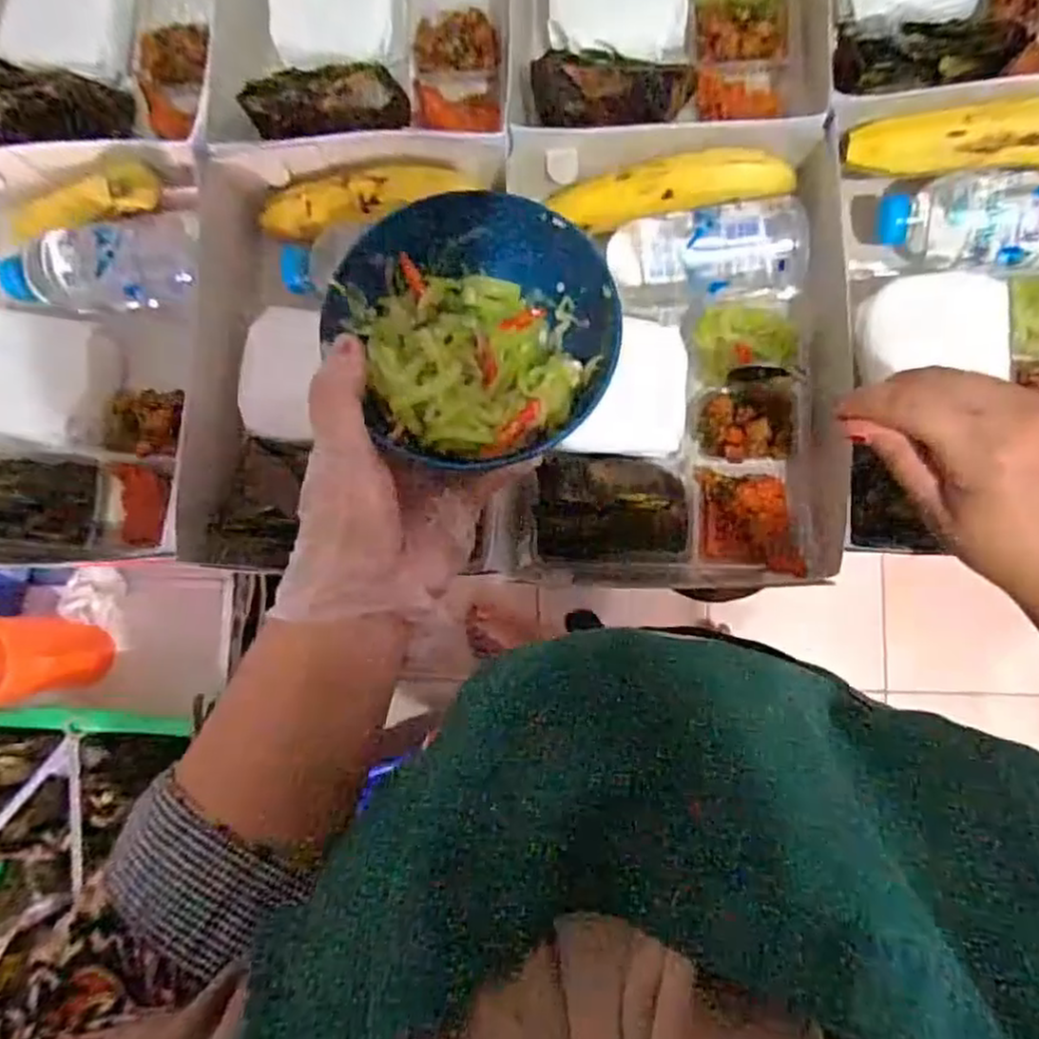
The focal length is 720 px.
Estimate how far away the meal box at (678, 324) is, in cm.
47.9
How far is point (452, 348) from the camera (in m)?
0.335
